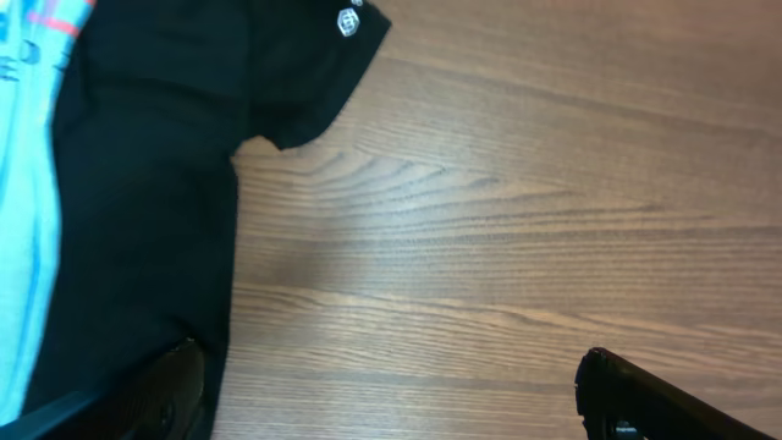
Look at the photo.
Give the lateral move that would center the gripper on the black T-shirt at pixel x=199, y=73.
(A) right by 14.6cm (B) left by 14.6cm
(B)
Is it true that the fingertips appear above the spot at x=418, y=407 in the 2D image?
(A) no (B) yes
(B)
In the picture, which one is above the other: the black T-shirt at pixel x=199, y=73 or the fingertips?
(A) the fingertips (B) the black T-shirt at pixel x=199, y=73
(B)
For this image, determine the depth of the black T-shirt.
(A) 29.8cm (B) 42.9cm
(A)
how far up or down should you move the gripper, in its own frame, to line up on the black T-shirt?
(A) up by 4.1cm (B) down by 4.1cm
(A)
